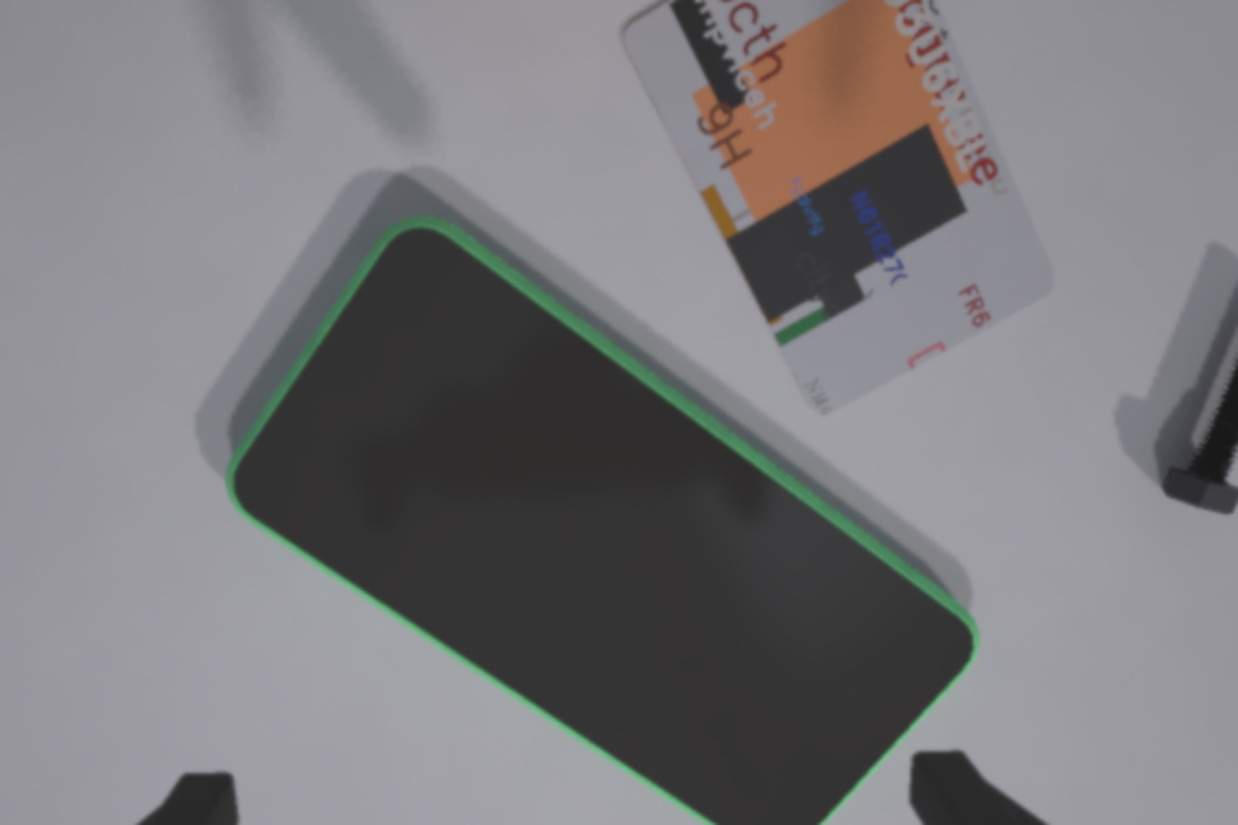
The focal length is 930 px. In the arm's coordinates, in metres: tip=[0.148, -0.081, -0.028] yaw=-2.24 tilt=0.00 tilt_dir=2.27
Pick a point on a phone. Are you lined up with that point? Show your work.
Phone: at (596, 543)
Spot straight below the gripper: (567, 604)
Gap right in the picture ≈ 0.006 m
Gap up in the picture ≈ 0.014 m
Picture right, in the arm's axes = (cos(yaw), sin(yaw)) = (cos(-2.24), sin(-2.24)) = (-0.620, -0.784)
Picture up, in the arm's axes = (-sin(yaw), cos(yaw)) = (0.784, -0.620)
Move = gap right · picture right + gap up · picture up = 0.006 · (-0.620, -0.784) + 0.014 · (0.784, -0.620) = (0.007, -0.013) m
New position = tip + move = (0.148, -0.081) + (0.007, -0.013) = (0.155, -0.094) m
Length of the move = √(0.007² + (-0.013)²) = 0.015 m
Lined up (within 0.02 m)? 0.015 < 0.02, so yes
